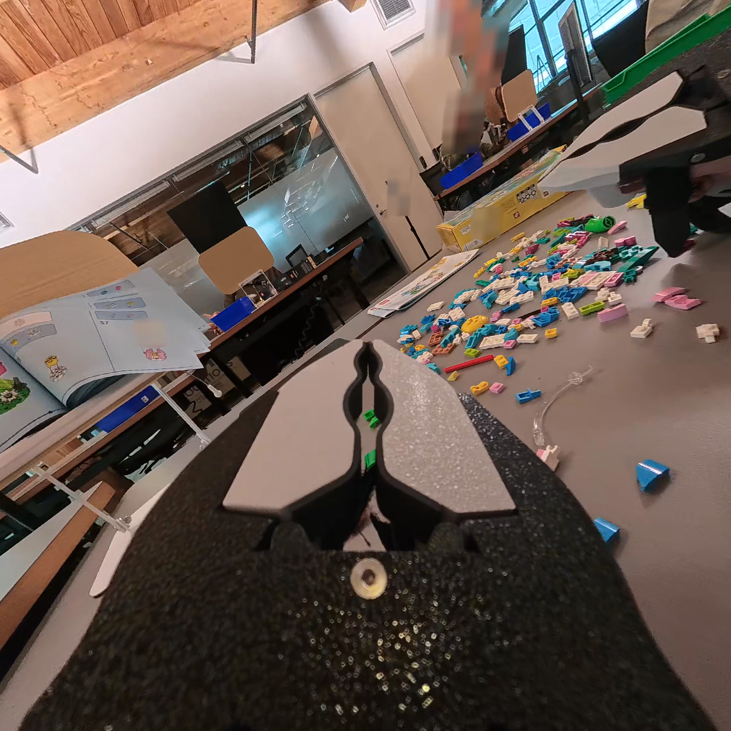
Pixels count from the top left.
point (654, 674) vs point (246, 185) farther: Point (246, 185)
point (648, 615) or point (130, 565) nearer camera: Point (130, 565)
depth order point (362, 509) vs point (136, 368) - farther: Point (136, 368)
point (362, 509) to point (246, 185) straight line: 427 cm
point (668, 722) z-depth: 4 cm
Distance (point (648, 615), point (130, 565)): 15 cm
